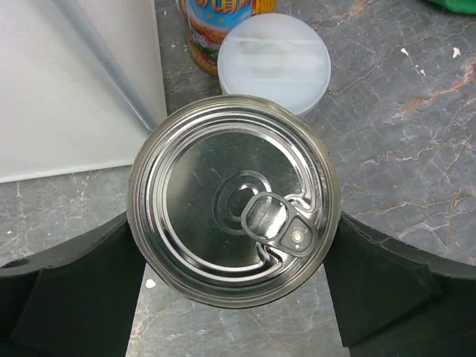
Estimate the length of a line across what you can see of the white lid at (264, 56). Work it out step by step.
True size ≈ 6.7 cm
Endpoints: (222, 44), (329, 76)
Size in the image = √((329 - 222)² + (76 - 44)²) = 112 px
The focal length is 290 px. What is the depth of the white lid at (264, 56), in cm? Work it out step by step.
Depth = focal length × true size / size in the image = 290 × 6.7 / 112 = 17.3 cm
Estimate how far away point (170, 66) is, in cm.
24.2
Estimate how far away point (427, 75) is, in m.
0.252
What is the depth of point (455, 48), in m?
0.258
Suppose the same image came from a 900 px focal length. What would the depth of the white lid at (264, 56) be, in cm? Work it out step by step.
Depth = focal length × true size / size in the image = 900 × 6.7 / 112 = 53.8 cm
